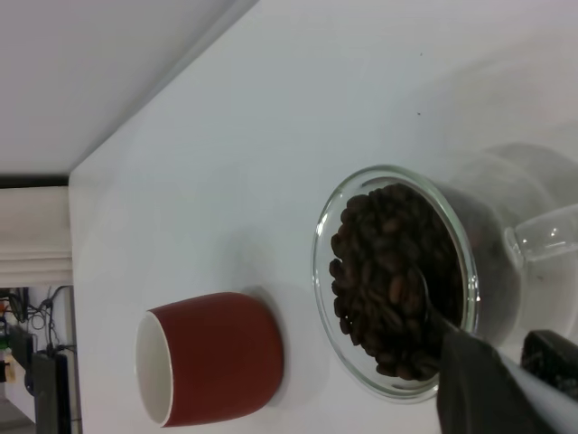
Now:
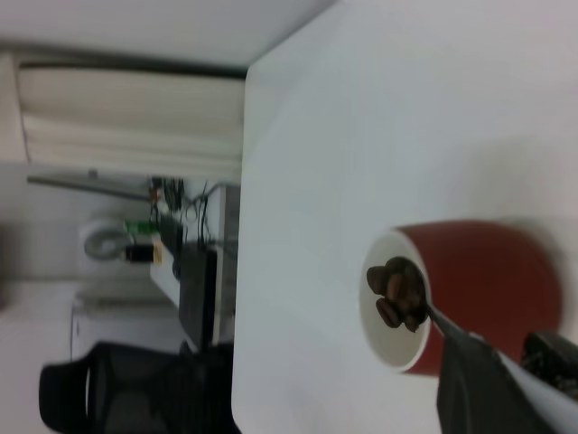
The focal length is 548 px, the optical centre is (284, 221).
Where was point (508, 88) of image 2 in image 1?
[238, 191]
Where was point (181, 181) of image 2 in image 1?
[25, 288]
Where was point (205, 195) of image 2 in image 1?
[50, 299]
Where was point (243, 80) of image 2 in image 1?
[66, 186]
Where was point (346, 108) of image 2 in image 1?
[145, 210]
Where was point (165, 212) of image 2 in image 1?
[13, 323]
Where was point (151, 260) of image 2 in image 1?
[4, 380]
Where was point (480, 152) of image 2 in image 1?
[229, 240]
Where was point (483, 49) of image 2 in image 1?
[221, 163]
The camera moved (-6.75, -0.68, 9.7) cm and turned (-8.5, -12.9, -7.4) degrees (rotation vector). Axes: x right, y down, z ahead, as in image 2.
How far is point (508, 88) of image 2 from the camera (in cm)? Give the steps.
Same point in image 1: (238, 191)
Lens distortion: small
With the camera's turn undone = (238, 191) rotated by (8.5, 12.9, 7.4) degrees = (372, 110)
Shift in x = 372 - 508 = -136 px
Pixels from centre = 372 - 284 = 88 px
Depth = (focal length * move right - pixels from centre * move ahead) / shift = (548 * (-6.75) - 88 * 9.7) / (-136) = (-3699 - 853.6) / (-136) = -4552.6 / (-136) = 33.5 cm
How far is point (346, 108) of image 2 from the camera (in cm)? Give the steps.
Same point in image 1: (145, 210)
Lens distortion: small
With the camera's turn undone = (145, 210) rotated by (8.5, 12.9, 7.4) degrees = (278, 120)
Shift in x = 278 - 346 = -68 px
Pixels from centre = 278 - 284 = -6 px
Depth = (focal length * move right - pixels from centre * move ahead) / shift = (548 * (-6.75) - (-6) * 9.7) / (-68) = (-3699 - (-58.2)) / (-68) = -3640.8 / (-68) = 53.5 cm
